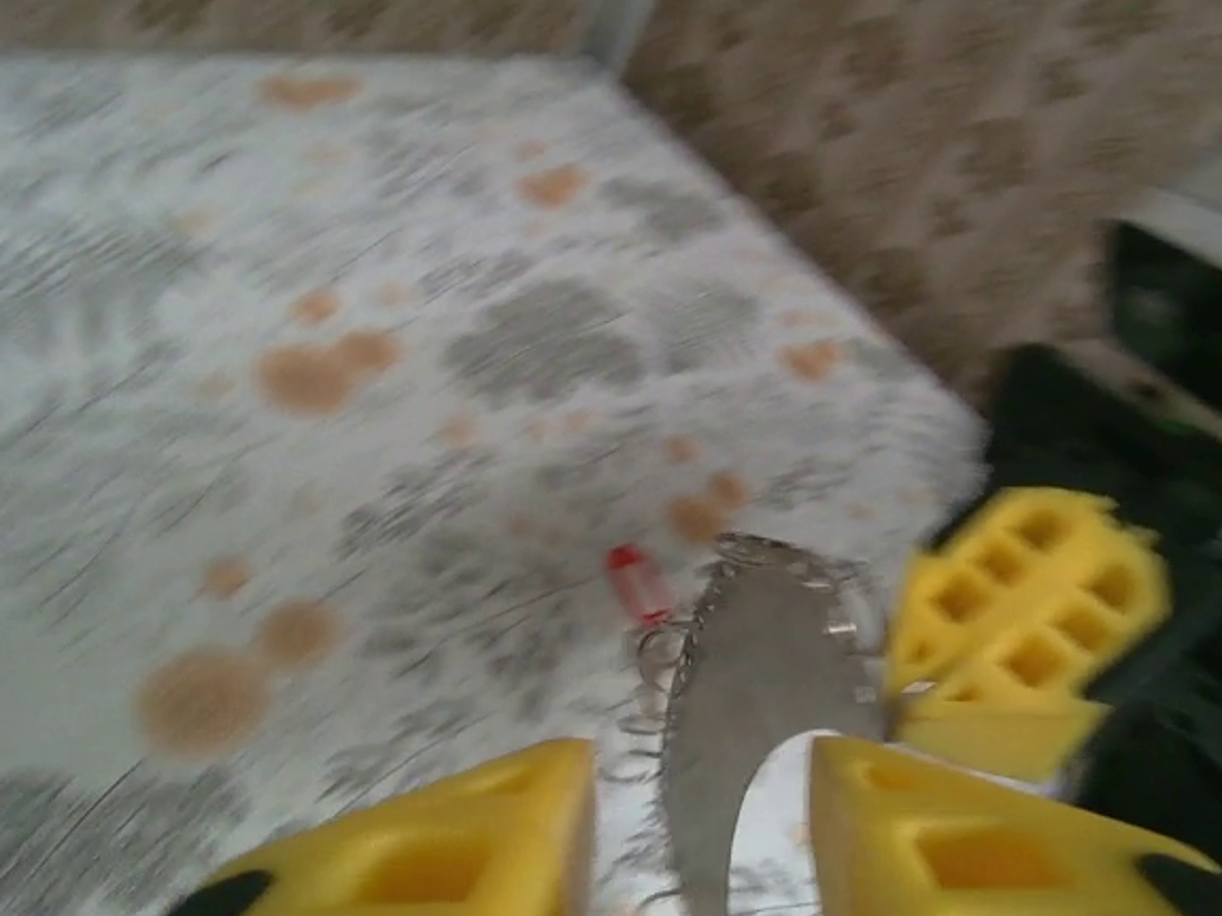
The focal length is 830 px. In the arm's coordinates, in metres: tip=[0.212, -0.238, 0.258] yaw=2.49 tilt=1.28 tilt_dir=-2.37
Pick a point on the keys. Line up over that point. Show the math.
Keys: at (632, 581)
Going straight down, the gripper lands: below the picture
Error right in the picture ~ 0.083 m
Error up in the picture ~ 0.224 m
Picture right, in the arm's axes = (cos(yaw), sin(yaw)) = (cos(2.49), sin(2.49)) = (-0.795, 0.606)
Picture up, in the arm's axes = (-sin(yaw), cos(yaw)) = (-0.606, -0.795)
Move = error right * picture right + error up * picture up = 0.083 * (-0.795, 0.606) + 0.224 * (-0.606, -0.795) = (-0.202, -0.128) m
Target = tip + move = (0.212, -0.238) + (-0.202, -0.128) = (0.010, -0.366) m
Distance to move = sqrt((-0.202)**2 + (-0.128)**2) = 0.239 m
Lined up before moving (within 0.02 m)? 0.239 >= 0.02, so no
